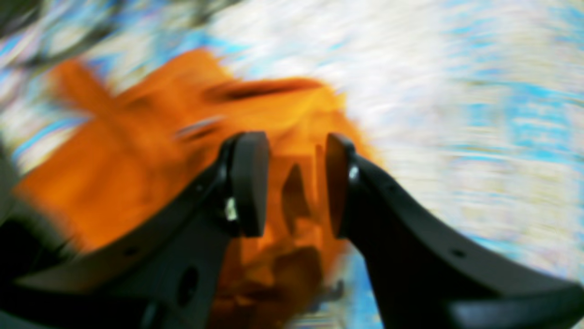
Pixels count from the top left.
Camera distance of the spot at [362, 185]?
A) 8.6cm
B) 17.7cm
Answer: A)
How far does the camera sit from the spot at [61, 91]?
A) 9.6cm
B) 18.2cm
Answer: B)
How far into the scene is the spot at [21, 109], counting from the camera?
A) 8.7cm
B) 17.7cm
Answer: B)
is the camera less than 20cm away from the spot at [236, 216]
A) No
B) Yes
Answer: B)
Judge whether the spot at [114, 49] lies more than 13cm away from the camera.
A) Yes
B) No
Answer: A)
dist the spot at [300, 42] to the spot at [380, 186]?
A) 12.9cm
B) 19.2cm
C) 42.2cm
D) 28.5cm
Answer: B)
